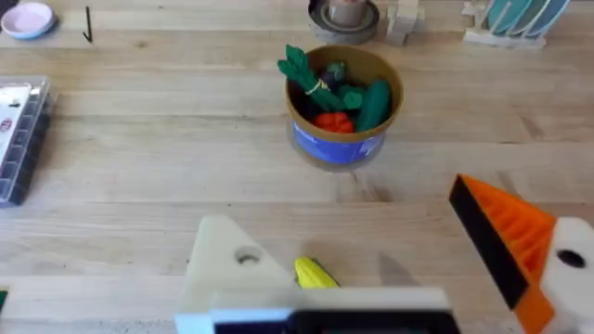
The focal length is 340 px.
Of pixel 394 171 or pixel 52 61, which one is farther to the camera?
pixel 52 61

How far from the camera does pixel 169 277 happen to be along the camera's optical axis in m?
0.385

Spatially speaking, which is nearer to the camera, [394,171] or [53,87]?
[394,171]

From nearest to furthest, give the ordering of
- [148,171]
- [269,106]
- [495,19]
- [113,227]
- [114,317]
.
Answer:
[114,317]
[113,227]
[148,171]
[269,106]
[495,19]

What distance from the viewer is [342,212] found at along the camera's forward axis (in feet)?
1.386

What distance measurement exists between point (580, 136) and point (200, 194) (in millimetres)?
534

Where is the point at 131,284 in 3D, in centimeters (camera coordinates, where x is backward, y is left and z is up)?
(-38.2, 18.4, -12.9)

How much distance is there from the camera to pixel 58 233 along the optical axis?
40.8 cm

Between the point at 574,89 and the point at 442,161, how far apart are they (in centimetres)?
26.4

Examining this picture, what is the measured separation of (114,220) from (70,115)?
7.47 inches

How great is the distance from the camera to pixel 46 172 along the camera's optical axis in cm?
44.7

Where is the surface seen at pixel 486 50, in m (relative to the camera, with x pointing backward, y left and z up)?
(-0.559, -0.319, 0.198)

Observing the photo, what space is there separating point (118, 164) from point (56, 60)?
23.8 cm

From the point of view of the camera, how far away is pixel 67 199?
1.406 feet

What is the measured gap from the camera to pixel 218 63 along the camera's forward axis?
0.539 metres

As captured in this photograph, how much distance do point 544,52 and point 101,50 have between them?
2.389 ft

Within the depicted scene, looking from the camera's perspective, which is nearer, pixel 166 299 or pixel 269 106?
pixel 166 299

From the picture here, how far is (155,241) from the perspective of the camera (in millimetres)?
404

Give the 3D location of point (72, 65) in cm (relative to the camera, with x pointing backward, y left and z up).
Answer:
(-53.6, 35.1, 16.6)

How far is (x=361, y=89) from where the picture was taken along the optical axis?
0.447 meters

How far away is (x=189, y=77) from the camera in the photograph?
525 mm

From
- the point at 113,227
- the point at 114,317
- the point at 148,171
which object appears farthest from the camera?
the point at 148,171

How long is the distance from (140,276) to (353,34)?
18.27 inches
